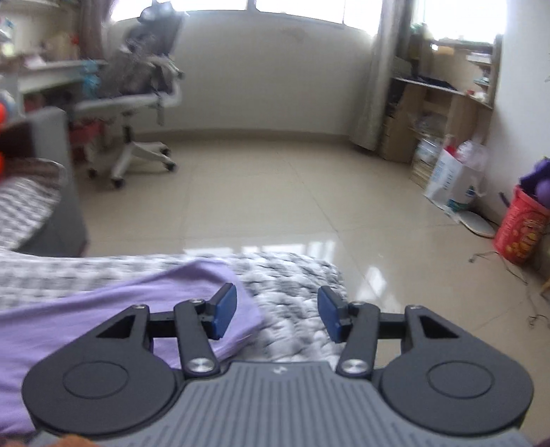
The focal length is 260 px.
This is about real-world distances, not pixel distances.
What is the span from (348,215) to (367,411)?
116.1 centimetres

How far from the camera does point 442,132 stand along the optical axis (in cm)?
150.8

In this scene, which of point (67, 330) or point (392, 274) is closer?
point (67, 330)

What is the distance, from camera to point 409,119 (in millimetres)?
1743

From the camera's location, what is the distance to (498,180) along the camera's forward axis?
1.10m

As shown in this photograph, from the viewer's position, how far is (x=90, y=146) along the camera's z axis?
1458 millimetres

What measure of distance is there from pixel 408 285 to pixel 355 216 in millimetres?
442

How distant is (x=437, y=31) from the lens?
1.43m

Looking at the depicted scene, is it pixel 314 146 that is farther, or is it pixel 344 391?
pixel 314 146

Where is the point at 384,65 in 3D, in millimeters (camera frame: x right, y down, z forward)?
(826, -1208, 1612)

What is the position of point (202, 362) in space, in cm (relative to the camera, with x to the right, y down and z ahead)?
(-1.8, 3.5, 5.8)

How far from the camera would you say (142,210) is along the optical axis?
105.0 cm

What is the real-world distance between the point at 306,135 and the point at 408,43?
1.28 metres

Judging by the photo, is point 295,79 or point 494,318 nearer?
point 494,318

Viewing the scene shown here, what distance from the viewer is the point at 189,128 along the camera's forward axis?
6.314 ft

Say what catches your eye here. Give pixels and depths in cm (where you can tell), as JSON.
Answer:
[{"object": "office chair", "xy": [142, 85], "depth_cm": 114.2}, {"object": "lilac trousers", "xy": [124, 300]}, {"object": "red basket", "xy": [523, 229]}]

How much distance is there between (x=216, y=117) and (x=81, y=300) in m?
2.00

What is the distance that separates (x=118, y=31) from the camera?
1.31 meters
